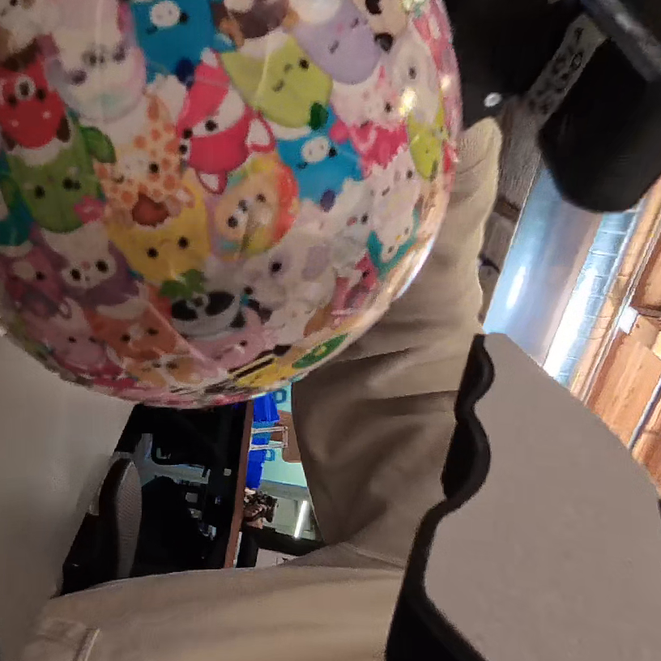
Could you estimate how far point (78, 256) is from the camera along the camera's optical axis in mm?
112

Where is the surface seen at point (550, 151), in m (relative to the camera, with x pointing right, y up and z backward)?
(0.072, 0.062, -0.258)

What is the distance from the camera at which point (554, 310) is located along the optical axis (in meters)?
4.737

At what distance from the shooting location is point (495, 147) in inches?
15.73

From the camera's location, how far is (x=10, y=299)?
0.121m

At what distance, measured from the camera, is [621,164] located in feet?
0.769

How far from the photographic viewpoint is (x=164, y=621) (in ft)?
1.252

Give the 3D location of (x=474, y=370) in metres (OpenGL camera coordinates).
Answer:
(0.022, -0.008, -0.119)

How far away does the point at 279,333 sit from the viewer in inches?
5.20

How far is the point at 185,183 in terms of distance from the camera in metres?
0.111

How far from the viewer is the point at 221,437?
8.827 ft
